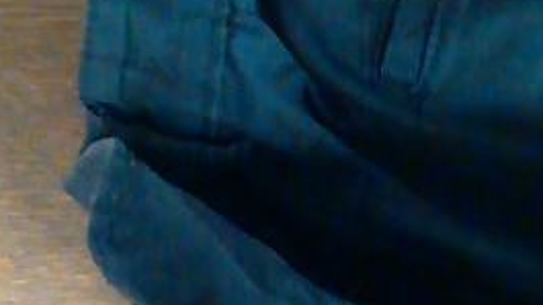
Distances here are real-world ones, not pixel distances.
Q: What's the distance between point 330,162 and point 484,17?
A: 0.070 meters.
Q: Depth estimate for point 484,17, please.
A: 0.220 meters.
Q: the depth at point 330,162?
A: 0.224 meters.
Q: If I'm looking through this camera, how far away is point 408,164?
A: 0.226 meters.
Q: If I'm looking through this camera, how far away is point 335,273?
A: 0.226 meters.
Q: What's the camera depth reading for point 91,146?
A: 0.210 meters.
